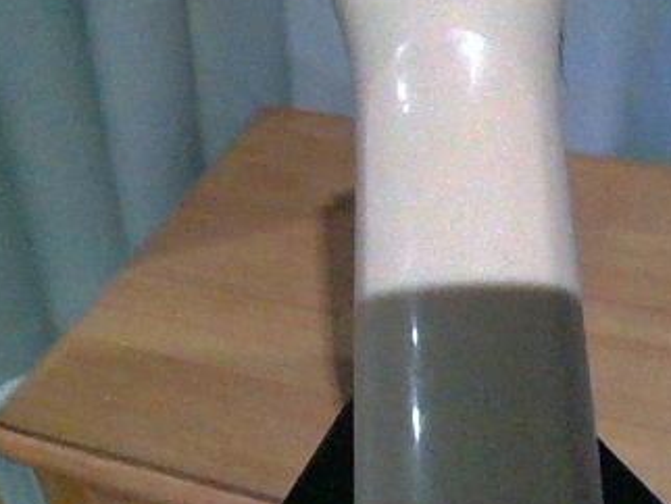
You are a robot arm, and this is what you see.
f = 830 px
Compared with the surface at (249,205), the surface at (59,313) is farther from the lens by 26.9 cm.
Measured point to point, the surface at (186,450) and the brush handle at (449,46) are 38.7 cm apart.
Along the camera's viewing axis, the surface at (559,244) is 8.3 cm out.
Of the pair the surface at (21,255) and the brush handle at (449,46), the one farther out is the surface at (21,255).
The distance from the camera to the surface at (669,452) is 41.9 cm.
The surface at (186,450) lies at roughly 44.2 cm from the camera.
Along the camera's viewing axis, the surface at (40,415) is 46.5 cm out.
The distance of the surface at (59,313) from the surface at (40,415) is about 42.9 cm.
